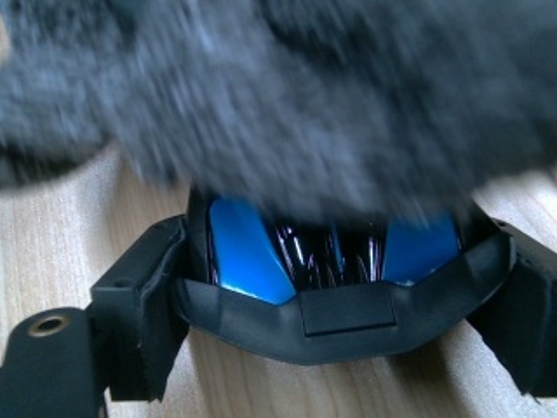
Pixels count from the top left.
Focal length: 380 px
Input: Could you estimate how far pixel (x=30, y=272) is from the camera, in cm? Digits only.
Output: 11.5
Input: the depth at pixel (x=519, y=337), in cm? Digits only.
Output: 6.6
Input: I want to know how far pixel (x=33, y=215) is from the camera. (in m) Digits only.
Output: 0.123
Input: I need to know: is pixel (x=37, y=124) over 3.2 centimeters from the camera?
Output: yes
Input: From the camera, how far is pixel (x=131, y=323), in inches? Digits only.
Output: 2.4
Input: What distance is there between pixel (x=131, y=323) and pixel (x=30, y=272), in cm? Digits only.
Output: 7.3
